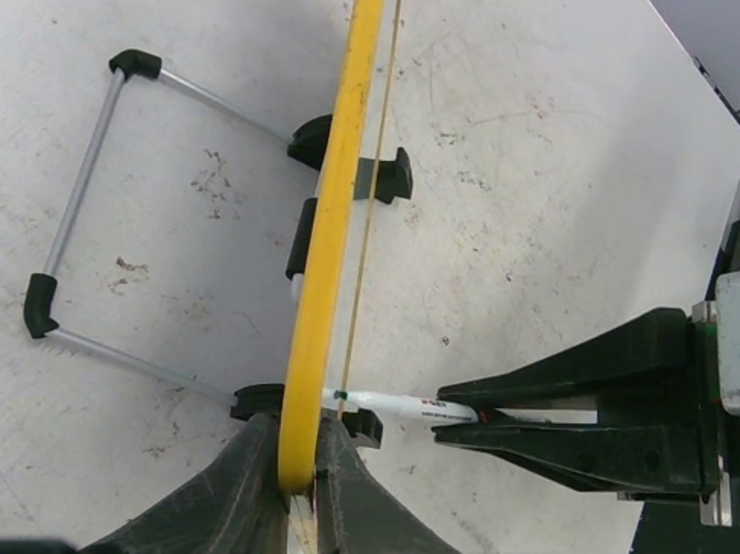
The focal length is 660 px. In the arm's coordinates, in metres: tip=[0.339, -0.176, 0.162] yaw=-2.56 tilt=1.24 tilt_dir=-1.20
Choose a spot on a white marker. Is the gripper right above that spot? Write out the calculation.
White marker: pixel (407, 407)
Spot straight below the gripper: (122, 487)
Error right in the picture ≈ 0.113 m
Error up in the picture ≈ 0.038 m
Picture right, in the arm's axes = (cos(yaw), sin(yaw)) = (cos(-2.56), sin(-2.56)) = (-0.836, -0.549)
Picture up, in the arm's axes = (-sin(yaw), cos(yaw)) = (0.549, -0.836)
Move = error right · picture right + error up · picture up = 0.113 · (-0.836, -0.549) + 0.038 · (0.549, -0.836) = (-0.074, -0.094) m
Target = tip + move = (0.339, -0.176) + (-0.074, -0.094) = (0.265, -0.270) m
Length of the move = √((-0.074)² + (-0.094)²) = 0.120 m
Lined up (within 0.02 m)? 0.120 ≥ 0.02, so no
